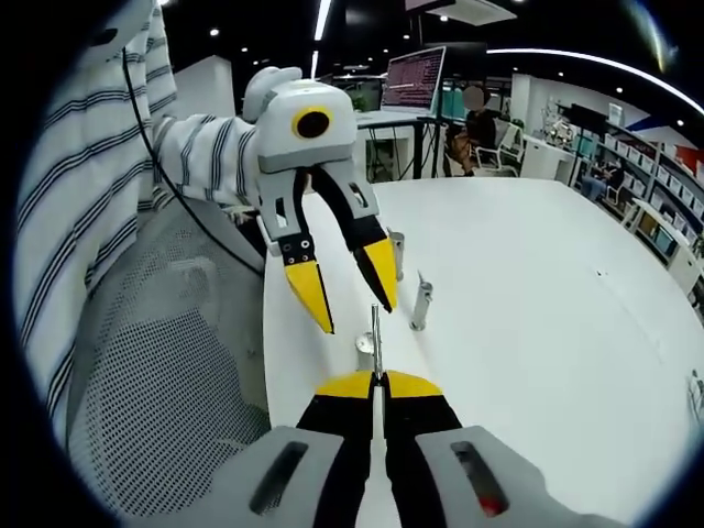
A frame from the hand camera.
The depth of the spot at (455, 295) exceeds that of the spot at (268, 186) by 12.9 cm.
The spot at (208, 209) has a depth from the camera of 25.8 cm.
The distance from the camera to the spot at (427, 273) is 31.7 cm.
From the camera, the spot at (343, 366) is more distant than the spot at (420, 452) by 16.9 cm.
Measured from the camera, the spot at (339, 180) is 17.0 cm away.
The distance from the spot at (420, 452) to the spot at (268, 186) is 17.8 cm.
